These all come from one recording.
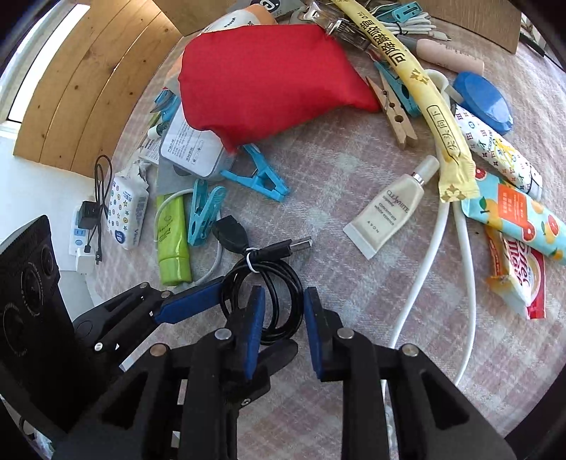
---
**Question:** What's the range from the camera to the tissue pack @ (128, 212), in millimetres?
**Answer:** 194mm or so.

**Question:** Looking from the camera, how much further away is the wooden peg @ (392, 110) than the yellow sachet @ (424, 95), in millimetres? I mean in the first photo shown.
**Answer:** Around 24mm deeper.

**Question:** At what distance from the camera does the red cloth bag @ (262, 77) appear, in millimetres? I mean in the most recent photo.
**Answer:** The red cloth bag @ (262, 77) sits about 91mm away.

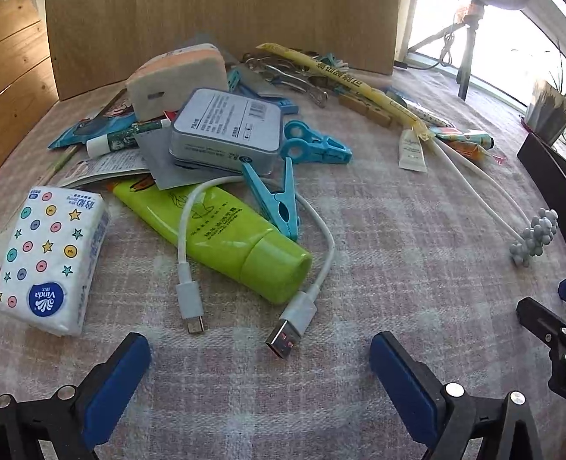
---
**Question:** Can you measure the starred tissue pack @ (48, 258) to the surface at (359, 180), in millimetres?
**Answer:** Best guess: 192mm.

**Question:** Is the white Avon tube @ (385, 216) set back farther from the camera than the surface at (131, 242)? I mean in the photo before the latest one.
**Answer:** Nope

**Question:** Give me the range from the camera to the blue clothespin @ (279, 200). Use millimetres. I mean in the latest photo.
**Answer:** Estimated at 140mm.

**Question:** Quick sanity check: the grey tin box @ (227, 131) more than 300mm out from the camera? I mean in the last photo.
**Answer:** Nope

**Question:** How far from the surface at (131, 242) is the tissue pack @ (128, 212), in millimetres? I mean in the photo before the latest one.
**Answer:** Close to 41mm.

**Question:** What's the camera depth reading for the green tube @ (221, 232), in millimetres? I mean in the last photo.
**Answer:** Roughly 118mm.

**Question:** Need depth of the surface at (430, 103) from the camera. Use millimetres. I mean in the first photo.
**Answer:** The surface at (430, 103) sits about 78mm away.

